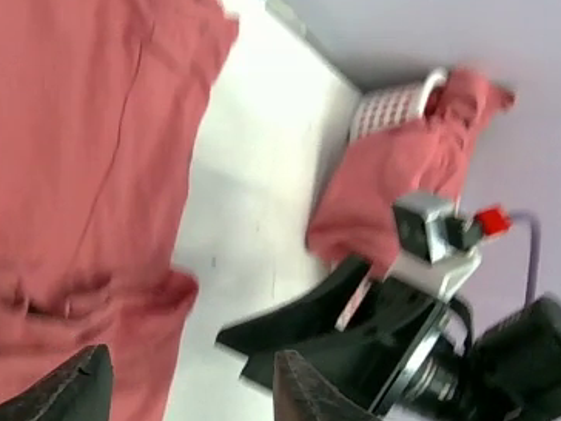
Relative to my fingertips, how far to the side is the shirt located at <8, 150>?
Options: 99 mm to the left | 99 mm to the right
99 mm to the left
